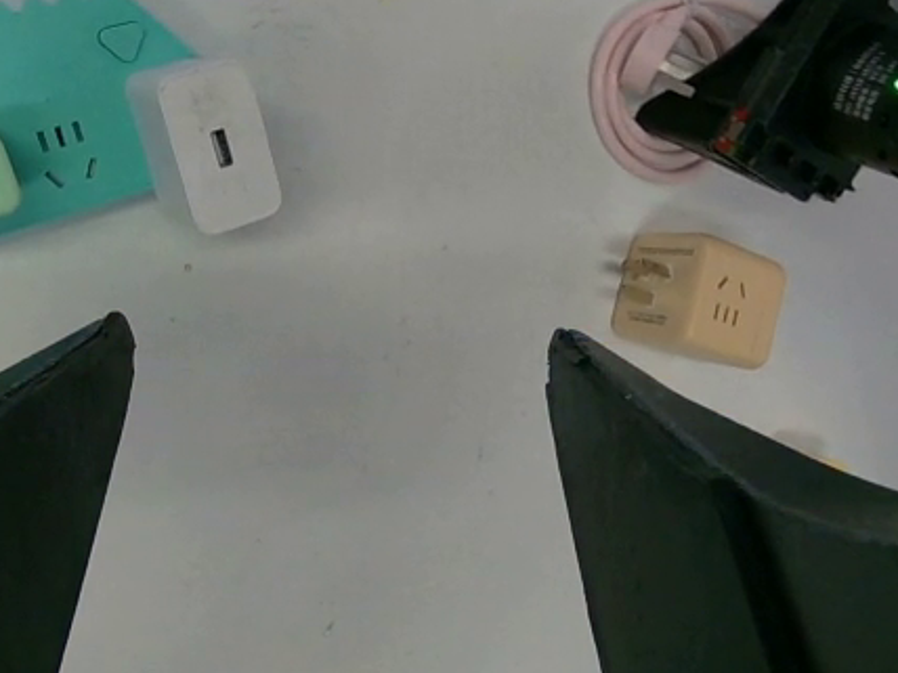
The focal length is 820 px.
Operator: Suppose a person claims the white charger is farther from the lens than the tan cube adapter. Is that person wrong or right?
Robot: wrong
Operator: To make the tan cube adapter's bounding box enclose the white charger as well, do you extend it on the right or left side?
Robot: left
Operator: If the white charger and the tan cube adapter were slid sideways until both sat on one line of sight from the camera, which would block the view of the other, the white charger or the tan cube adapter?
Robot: the white charger
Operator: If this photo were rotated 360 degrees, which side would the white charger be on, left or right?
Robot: left
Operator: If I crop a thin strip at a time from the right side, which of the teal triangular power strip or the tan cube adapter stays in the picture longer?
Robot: the teal triangular power strip
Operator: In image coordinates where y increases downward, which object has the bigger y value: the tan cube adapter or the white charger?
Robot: the tan cube adapter
